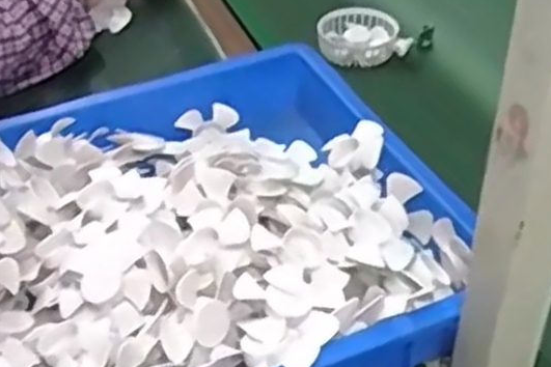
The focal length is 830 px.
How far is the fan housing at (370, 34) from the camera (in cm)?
95.6
